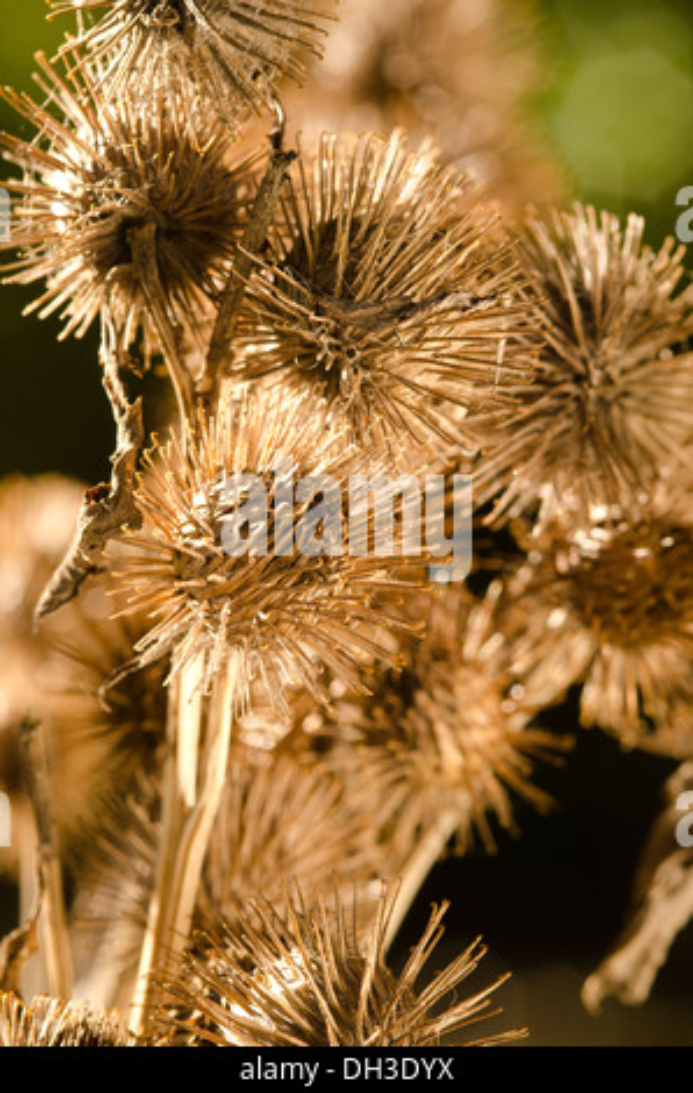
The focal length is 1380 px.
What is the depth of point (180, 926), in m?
0.141
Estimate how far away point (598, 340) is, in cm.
14.2
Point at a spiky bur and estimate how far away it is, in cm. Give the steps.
Location: (319, 982)
Opposite edges: (175, 982), (496, 987)
Span in the image = √((496 − 175)² + (987 − 982)²) = 321 px
Real span ≈ 2.9 cm
Distance from the camera = focal length × real span / span in the image = 1380 × 2.9 / 321 = 12.5 cm
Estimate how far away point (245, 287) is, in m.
0.124
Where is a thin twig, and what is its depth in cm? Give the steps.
Location: (184, 826)
Opposite edges: (138, 1031), (231, 659)
Span in the image = √((231 − 138)² + (1031 − 659)²) = 383 px
Real span ≈ 3.9 cm
Distance from the camera = focal length × real span / span in the image = 1380 × 3.9 / 383 = 14.1 cm
